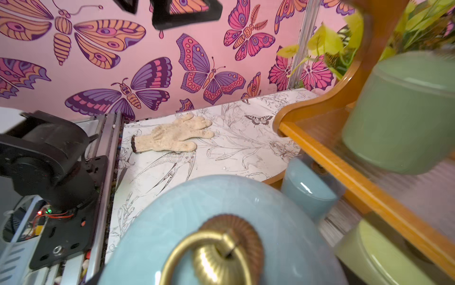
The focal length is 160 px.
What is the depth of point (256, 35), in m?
0.58
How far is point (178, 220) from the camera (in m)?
0.06
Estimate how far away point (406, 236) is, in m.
0.11
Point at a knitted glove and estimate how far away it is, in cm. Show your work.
Pixel: (172, 135)
Opposite edges: (141, 152), (212, 122)
Size in pixels = sqrt((212 - 141)^2 + (152 - 122)^2) = 77 px
Actual size ≈ 20.5 cm
Distance from the camera = focal length * actual size / size in pixels = 160 * 20.5 / 77 = 42.6 cm
